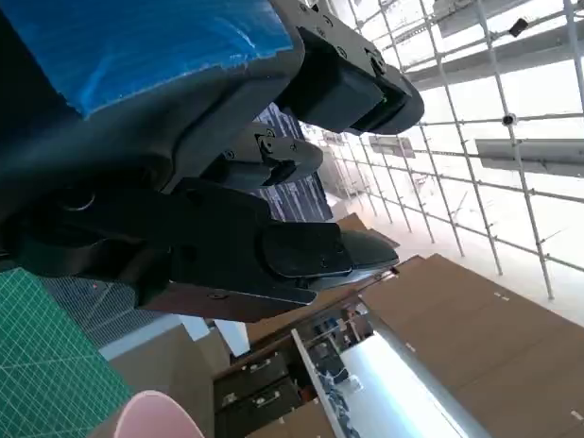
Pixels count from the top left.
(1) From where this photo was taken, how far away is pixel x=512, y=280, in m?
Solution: 3.049 m
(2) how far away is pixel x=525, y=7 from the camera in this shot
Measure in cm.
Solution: 223.1 cm
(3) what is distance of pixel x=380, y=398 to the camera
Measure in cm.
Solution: 260.9 cm
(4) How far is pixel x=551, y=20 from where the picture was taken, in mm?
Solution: 2122 mm
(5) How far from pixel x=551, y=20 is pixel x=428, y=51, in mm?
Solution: 1148 mm
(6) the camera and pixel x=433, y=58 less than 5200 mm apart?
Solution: Yes
